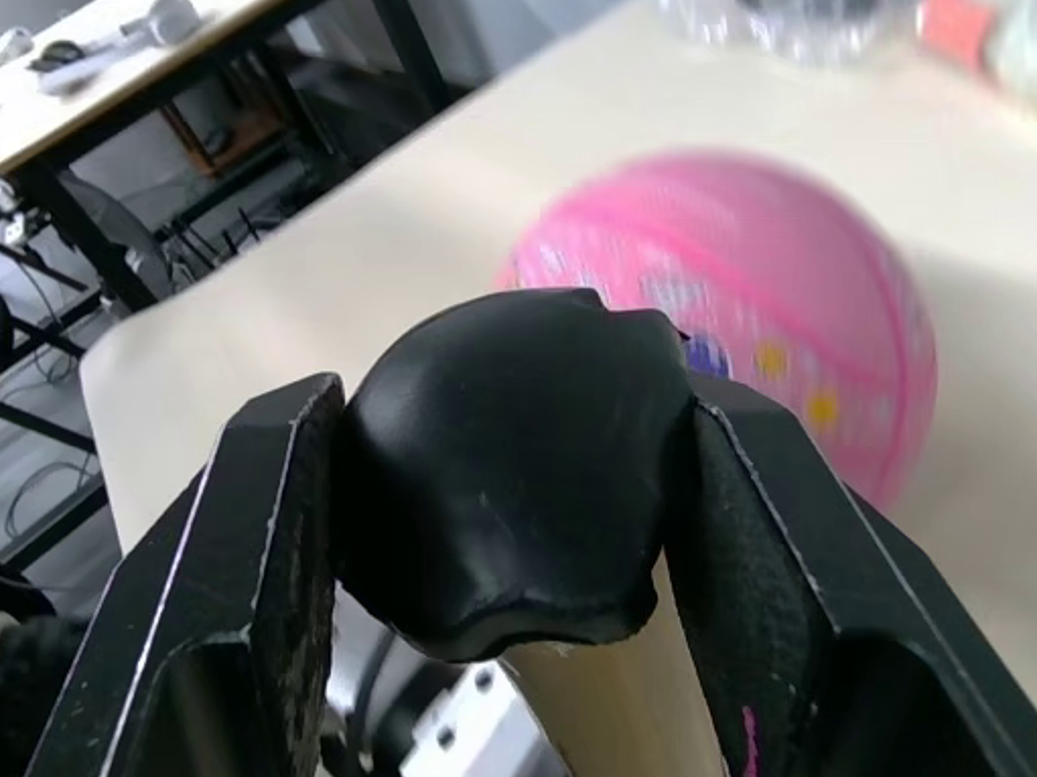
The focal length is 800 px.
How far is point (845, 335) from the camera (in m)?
0.24
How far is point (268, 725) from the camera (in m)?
0.06
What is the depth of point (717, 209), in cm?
26.1
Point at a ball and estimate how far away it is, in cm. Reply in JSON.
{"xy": [753, 291], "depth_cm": 24.8}
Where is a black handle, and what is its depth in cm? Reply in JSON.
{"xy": [506, 461], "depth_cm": 7.7}
